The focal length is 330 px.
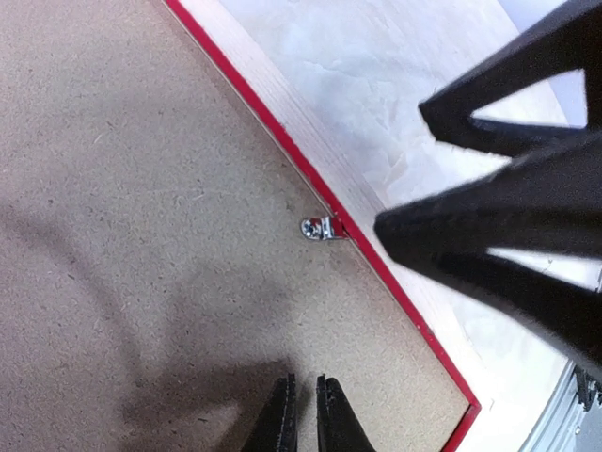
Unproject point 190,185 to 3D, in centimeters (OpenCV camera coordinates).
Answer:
(-3.4, -1.3, 9.9)

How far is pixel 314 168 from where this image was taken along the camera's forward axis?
0.12m

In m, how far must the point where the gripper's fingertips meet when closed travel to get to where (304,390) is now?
0.007

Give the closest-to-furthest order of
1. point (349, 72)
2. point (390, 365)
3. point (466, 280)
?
1. point (466, 280)
2. point (390, 365)
3. point (349, 72)

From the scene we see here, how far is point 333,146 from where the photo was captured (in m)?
0.13

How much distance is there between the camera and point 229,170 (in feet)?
0.35

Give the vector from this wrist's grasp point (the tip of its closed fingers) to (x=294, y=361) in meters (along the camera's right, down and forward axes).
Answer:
(-0.003, -0.007, 0.008)

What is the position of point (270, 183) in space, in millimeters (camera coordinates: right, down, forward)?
(-11, -15, 111)

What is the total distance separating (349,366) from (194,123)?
9.9 centimetres

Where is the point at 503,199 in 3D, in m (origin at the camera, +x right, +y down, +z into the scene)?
(0.032, -0.004, 0.046)

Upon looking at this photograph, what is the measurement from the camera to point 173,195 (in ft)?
0.31

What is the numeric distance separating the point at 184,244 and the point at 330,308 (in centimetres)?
5.3

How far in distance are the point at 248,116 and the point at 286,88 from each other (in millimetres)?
23

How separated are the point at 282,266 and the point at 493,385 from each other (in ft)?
0.50

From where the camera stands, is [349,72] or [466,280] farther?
[349,72]

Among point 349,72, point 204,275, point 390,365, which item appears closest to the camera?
point 204,275

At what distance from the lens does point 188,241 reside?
9.5 centimetres

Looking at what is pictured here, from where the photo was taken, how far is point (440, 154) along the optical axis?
0.17 metres

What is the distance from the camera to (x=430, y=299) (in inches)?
5.09

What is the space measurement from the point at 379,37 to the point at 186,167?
14.7 cm

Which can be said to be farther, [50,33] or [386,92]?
[386,92]

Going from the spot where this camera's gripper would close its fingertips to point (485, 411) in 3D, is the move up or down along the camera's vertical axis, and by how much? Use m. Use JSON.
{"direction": "down", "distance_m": 0.052}

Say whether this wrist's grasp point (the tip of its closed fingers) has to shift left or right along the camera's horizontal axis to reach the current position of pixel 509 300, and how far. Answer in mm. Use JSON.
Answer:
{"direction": "right", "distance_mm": 44}

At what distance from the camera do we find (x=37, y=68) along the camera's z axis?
0.261 ft

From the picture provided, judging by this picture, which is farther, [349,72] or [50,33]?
[349,72]

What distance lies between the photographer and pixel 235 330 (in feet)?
0.31

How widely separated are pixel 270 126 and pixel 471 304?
0.448ft
